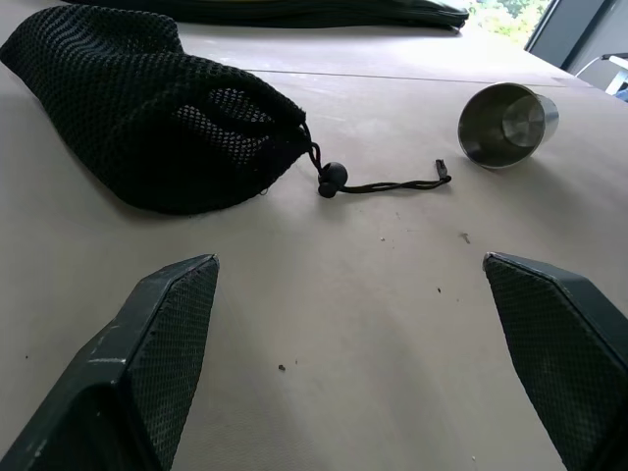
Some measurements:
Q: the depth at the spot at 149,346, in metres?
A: 0.063 m
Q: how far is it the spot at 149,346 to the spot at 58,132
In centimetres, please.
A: 15.9 cm
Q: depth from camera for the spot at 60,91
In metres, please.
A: 0.165 m
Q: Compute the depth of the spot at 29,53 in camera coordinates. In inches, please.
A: 7.3 in
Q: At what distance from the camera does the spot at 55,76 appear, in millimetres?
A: 168 mm
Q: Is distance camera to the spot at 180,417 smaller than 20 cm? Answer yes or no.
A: Yes
